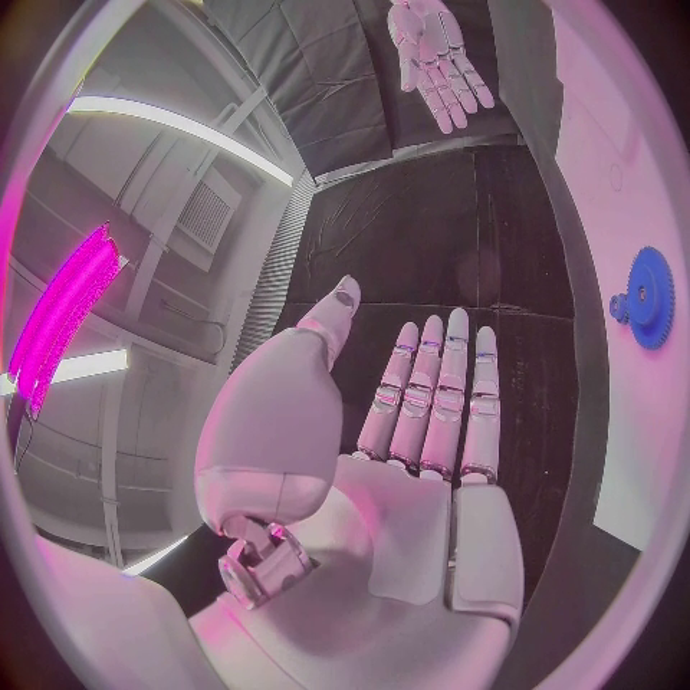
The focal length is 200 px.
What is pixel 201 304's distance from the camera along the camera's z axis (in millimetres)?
1483

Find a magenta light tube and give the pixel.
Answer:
[65, 308]

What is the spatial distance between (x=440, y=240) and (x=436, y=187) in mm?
297

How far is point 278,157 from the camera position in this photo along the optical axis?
1.835 m

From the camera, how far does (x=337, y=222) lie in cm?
105.3

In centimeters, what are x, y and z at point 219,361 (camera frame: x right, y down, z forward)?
(-115.0, 10.9, 151.6)

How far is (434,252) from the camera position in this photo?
28.28 inches

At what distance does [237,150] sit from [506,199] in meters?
1.753

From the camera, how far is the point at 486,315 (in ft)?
1.853

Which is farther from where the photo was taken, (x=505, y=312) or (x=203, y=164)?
(x=203, y=164)

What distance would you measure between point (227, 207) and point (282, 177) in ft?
2.047

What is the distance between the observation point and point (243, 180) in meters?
1.588

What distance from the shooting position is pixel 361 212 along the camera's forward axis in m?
0.982

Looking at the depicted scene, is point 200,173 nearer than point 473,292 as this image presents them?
No

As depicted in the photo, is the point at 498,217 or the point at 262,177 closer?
the point at 498,217

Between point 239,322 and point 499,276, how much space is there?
184.6 cm

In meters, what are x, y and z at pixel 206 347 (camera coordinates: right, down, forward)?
(-1.277, 0.007, 1.486)

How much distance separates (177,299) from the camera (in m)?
1.355
